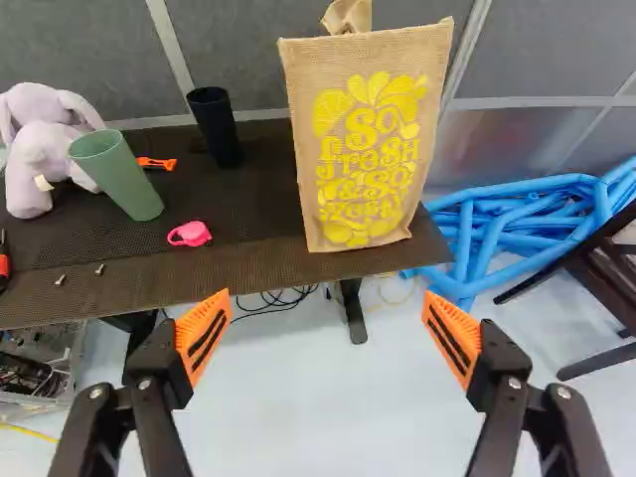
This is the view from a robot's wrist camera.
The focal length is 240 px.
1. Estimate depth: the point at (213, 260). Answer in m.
It's roughly 0.462 meters from the lens.
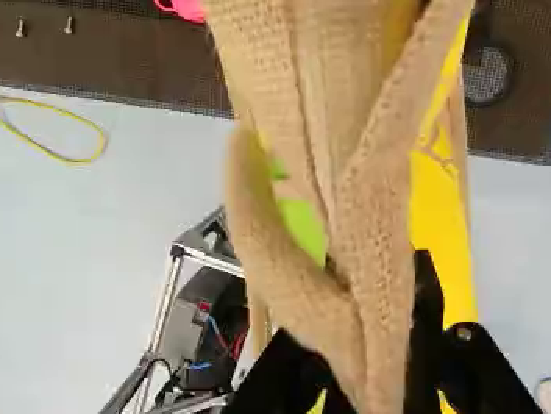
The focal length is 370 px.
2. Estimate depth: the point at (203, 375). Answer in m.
It's roughly 0.882 meters from the lens.
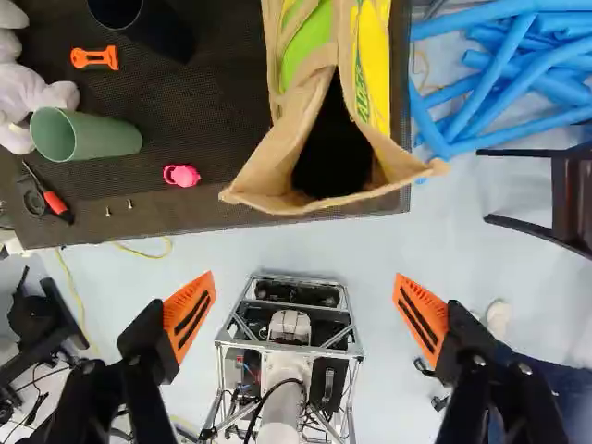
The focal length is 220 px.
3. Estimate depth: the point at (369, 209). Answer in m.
It's roughly 0.532 meters from the lens.
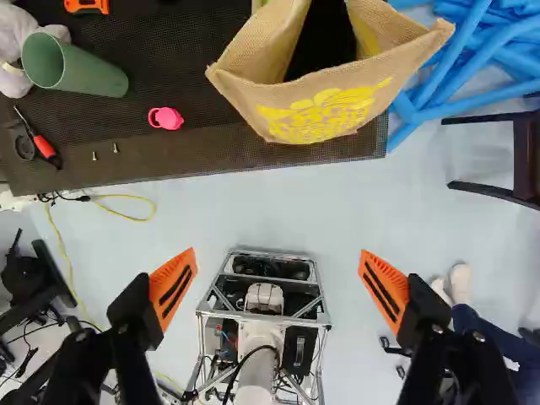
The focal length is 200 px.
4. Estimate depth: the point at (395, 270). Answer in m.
It's roughly 0.146 meters from the lens.
